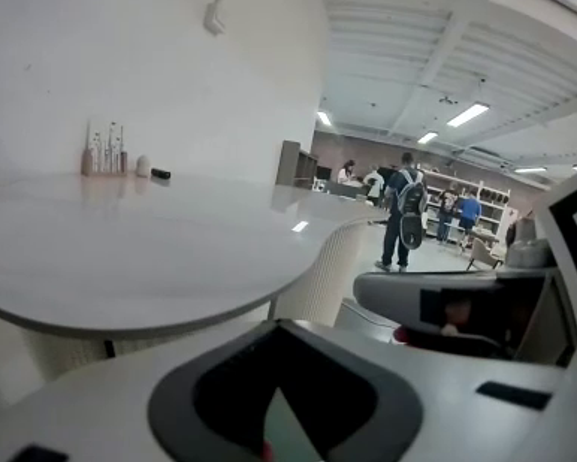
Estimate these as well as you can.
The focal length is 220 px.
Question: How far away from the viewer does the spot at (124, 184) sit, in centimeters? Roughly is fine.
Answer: Roughly 40cm.

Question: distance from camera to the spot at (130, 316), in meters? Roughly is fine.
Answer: Roughly 0.11m from the viewpoint.

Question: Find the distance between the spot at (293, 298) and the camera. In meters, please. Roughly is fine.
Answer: The spot at (293, 298) sits about 0.90m away.

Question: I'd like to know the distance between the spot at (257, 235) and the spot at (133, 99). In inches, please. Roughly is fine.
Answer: Around 20in.

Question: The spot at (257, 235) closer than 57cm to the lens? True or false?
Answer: True.

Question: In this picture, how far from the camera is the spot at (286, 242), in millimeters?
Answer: About 284mm from the camera.

